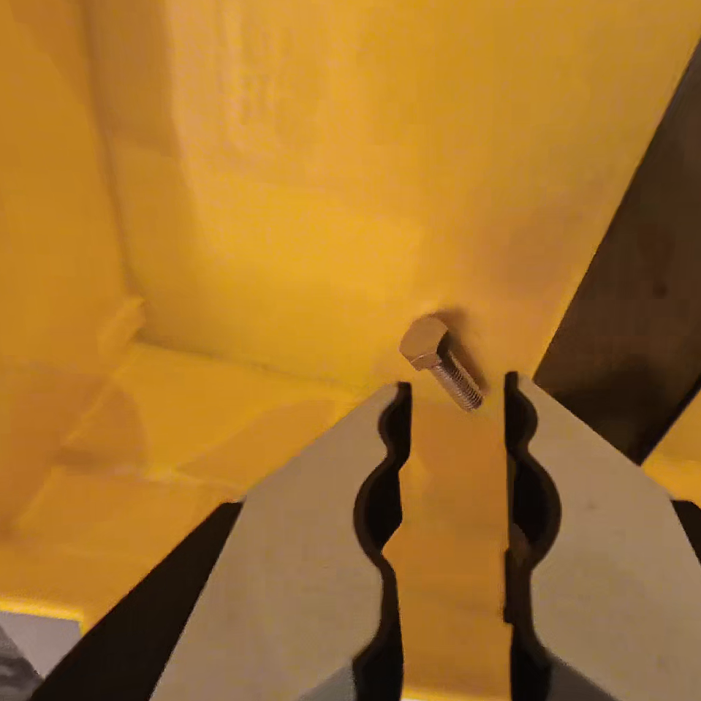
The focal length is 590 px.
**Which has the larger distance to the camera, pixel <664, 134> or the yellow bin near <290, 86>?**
yellow bin near <290, 86>

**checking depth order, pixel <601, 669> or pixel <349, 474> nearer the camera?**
pixel <601, 669>

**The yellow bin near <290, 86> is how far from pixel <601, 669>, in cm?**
15

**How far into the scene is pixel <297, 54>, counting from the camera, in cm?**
15

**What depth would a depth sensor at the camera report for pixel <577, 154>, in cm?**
15

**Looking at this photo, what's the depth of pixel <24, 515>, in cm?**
17

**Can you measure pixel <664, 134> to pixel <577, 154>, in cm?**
2

